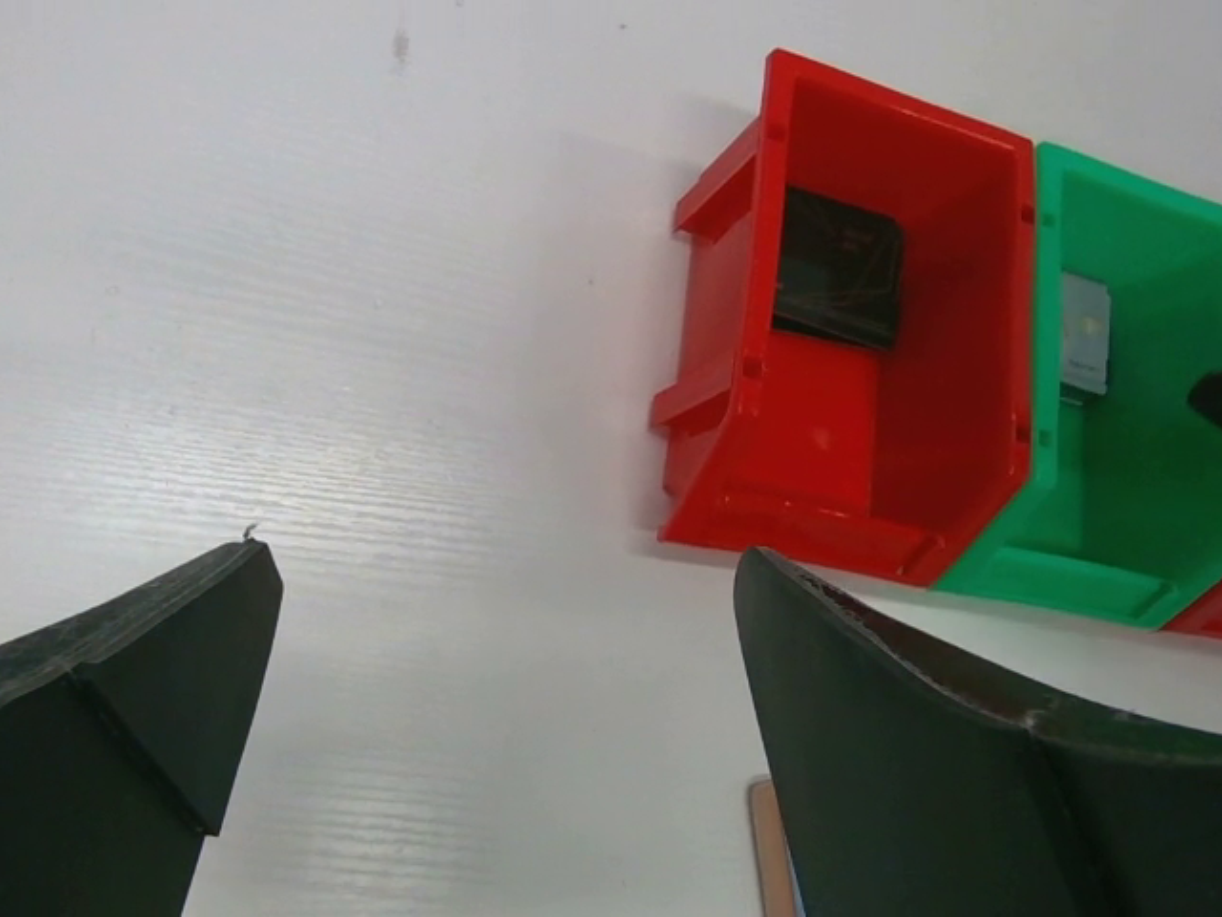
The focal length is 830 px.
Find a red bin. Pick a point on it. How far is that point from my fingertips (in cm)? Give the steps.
Where the fingertips would meet: pixel (502, 560), depth ≈ 14.9 cm
Red bin: pixel (846, 459), depth ≈ 36.8 cm
Forward = object depth − fingertip depth = 36.8 − 14.9 = 21.9 cm
Right of the fingertips ≈ 14.6 cm
Down from the fingertips ≈ -2.0 cm
Distance = √(forward² + right² + down²) = √(21.9² + 14.6² + (-2.0)²) = 26.4 cm
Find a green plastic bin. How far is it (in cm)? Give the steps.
Pixel: (1138, 514)
Opposite edges: (1091, 616), (1188, 195)
Apparent size = √((1188 − 1091)² + (616 − 195)²) = 432 px
True size ≈ 18.2 cm
Depth = focal length × true size ÷ apparent size = 830 × 18.2 ÷ 432 = 35.0 cm
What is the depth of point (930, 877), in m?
0.075
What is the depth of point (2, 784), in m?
0.074
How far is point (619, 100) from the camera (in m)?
0.367
